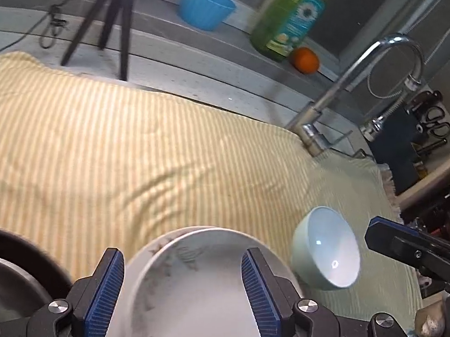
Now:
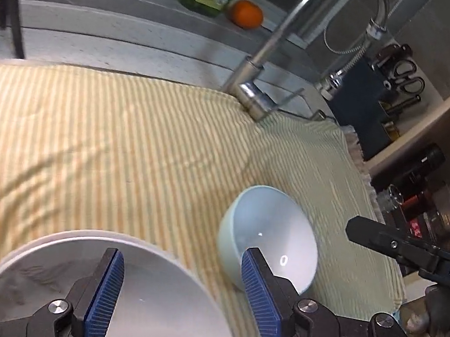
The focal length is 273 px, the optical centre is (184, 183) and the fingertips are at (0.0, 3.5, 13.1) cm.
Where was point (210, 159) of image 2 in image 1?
[282, 184]
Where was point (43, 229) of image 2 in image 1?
[169, 225]
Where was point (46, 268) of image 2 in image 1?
[191, 249]
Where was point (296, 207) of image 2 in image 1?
[347, 226]
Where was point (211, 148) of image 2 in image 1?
[283, 175]
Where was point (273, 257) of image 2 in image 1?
[328, 263]
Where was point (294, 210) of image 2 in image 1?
[346, 228]
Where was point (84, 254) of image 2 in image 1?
[218, 242]
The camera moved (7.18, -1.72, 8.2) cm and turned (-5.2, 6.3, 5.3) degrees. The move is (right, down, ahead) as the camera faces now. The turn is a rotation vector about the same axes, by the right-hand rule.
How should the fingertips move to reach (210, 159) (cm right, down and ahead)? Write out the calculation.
In image 1: (282, 184)
Lens distortion: too large to triangulate
Depth by eye ≈ 32.6 cm
Right of the camera = (x − centre x) × depth / focal length = (210 − 184) × 32.6 / 273 = 3.1 cm
Down from the camera = (y − centre y) × depth / focal length = (159 − 183) × 32.6 / 273 = -2.9 cm
From the fingertips = (right, down, depth) − fingertips = (3.1, -2.9, 32.6) − (0.0, 3.5, 13.1) = (3.1, -6.4, 19.5) cm
Between the fingers? no
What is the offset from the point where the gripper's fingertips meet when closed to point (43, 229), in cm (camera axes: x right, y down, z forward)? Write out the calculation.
In image 1: (169, 225)
Lens distortion: too large to triangulate
Depth by eye ≈ 19.9 cm
Right of the camera ≈ -11.4 cm
Down from the camera ≈ 3.8 cm
From the fingertips = (right, down, depth) − fingertips = (-11.4, 3.8, 19.9) − (0.0, 3.5, 13.1) = (-11.4, 0.3, 6.8) cm
Between the fingers? no
